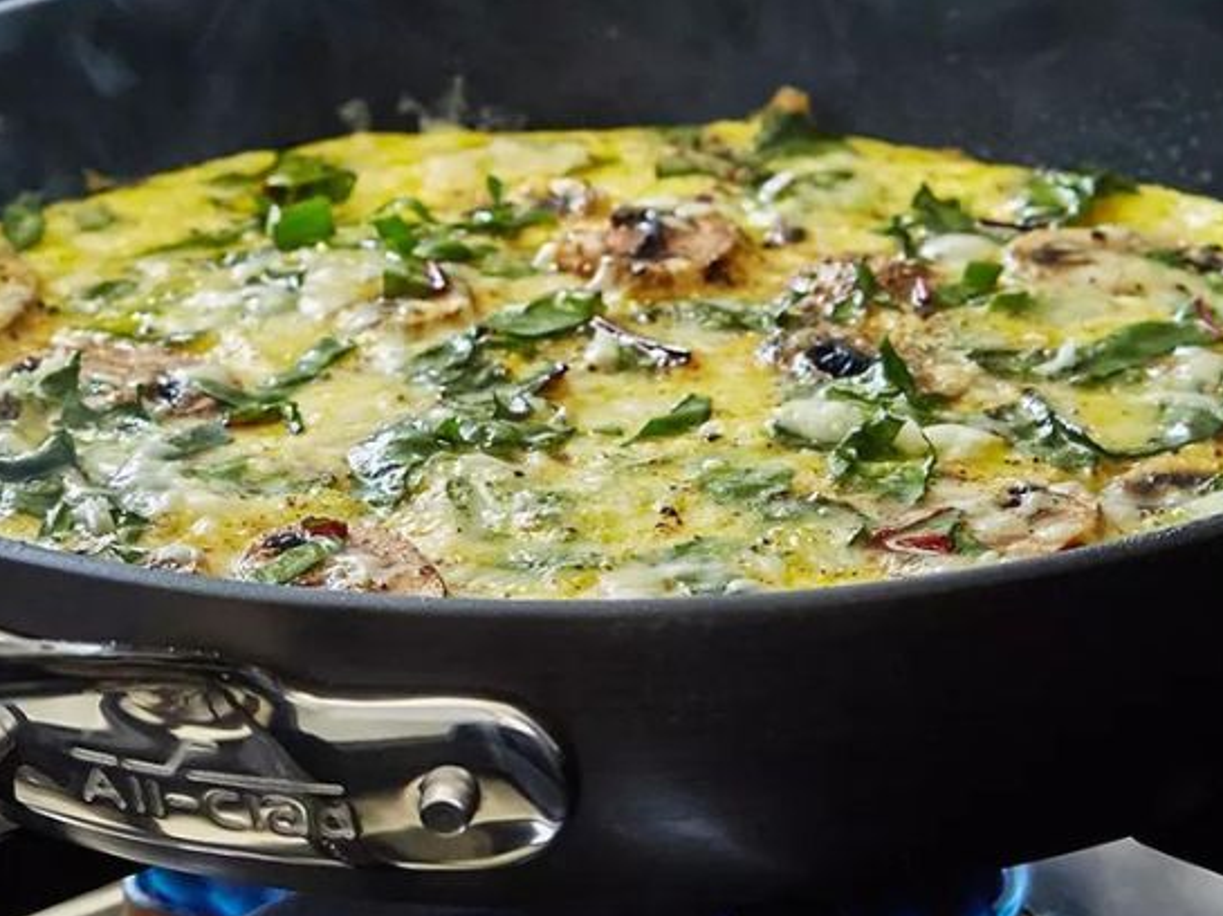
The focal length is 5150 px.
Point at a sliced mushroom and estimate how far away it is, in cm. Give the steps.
Pixel: (342, 560)
Edge pixels: (245, 548), (445, 578)
Apparent span = sqrt((445 - 245)^2 + (578 - 548)^2) = 202 px
True span ≈ 2.5 cm
Depth = focal length * true span / apparent span = 5150 * 2.5 / 202 = 63.7 cm
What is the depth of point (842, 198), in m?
0.750
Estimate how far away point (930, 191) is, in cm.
75.4
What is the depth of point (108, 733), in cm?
58.5
